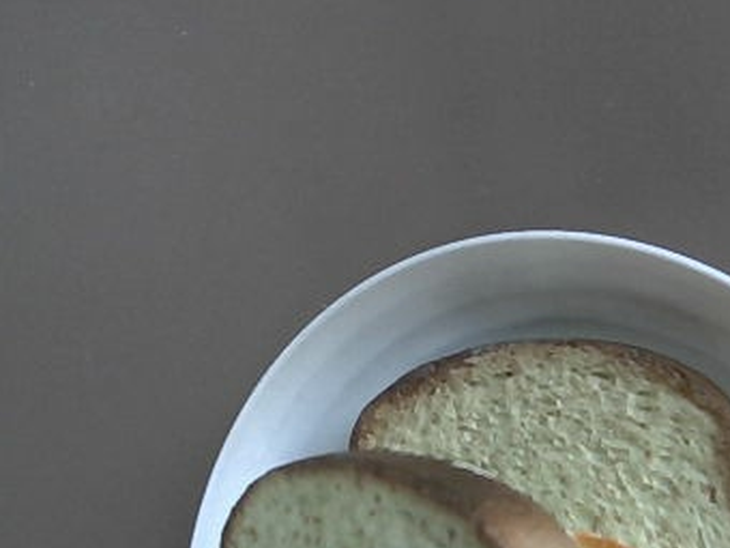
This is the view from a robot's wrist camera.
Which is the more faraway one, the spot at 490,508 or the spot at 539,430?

spot at 539,430

